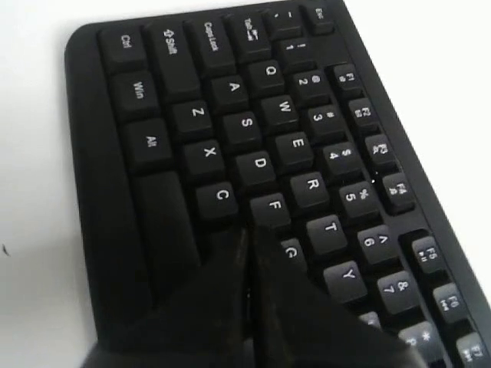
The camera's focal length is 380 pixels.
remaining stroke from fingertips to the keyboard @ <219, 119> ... 2.2 in
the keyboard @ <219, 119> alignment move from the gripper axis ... Left by 0.5 in, then up by 1.5 in
